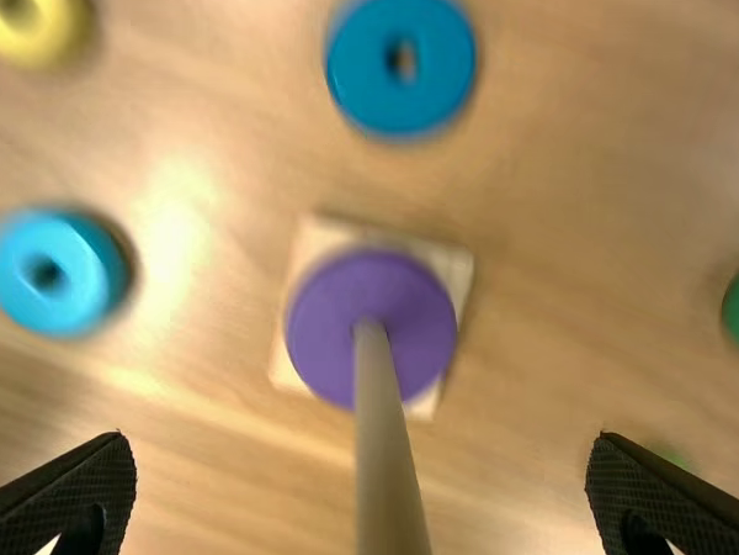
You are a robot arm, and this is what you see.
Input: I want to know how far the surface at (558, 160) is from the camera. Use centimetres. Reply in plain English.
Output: That's 23 centimetres.
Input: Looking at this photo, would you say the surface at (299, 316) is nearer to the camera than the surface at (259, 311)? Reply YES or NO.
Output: YES.
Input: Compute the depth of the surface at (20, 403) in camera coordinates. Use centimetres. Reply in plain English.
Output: That's 25 centimetres.
